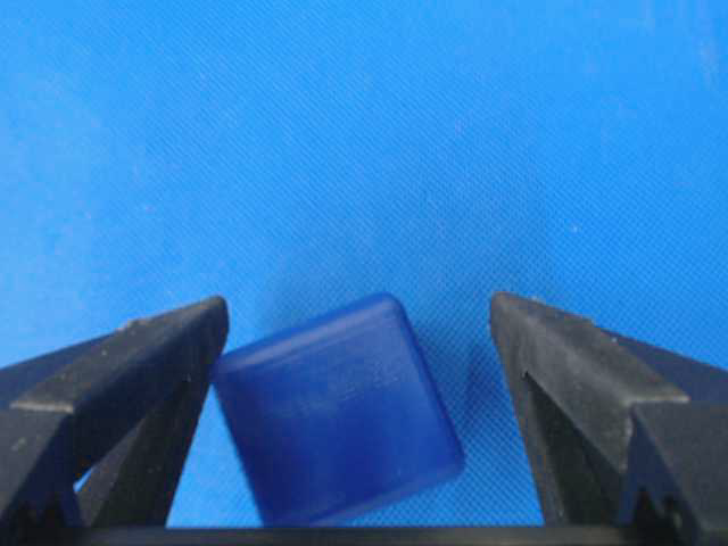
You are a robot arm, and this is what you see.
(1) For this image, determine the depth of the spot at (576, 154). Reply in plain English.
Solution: From the viewpoint of this photo, the spot at (576, 154) is 18.8 centimeters away.
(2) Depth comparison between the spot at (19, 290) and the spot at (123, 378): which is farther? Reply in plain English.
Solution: When the spot at (19, 290) and the spot at (123, 378) are compared by camera distance, the farther is the spot at (19, 290).
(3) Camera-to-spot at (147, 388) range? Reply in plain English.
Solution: The distance between the camera and the spot at (147, 388) comes out to 11.5 centimeters.
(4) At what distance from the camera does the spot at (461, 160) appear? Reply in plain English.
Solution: The distance between the lens and the spot at (461, 160) is 18.9 centimeters.
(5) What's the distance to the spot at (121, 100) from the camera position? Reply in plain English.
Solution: The spot at (121, 100) appears at a camera distance of 19.7 centimeters.
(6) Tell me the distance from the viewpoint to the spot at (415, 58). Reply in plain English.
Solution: Judging by eye, the spot at (415, 58) is 19.5 centimeters from the camera.
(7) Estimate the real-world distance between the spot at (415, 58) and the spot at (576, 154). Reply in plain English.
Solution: distance from the spot at (415, 58) to the spot at (576, 154) is roughly 4.9 centimeters
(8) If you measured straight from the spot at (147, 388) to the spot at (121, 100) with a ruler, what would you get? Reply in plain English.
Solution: A straight line from the spot at (147, 388) to the spot at (121, 100) would be 10.9 centimeters long.
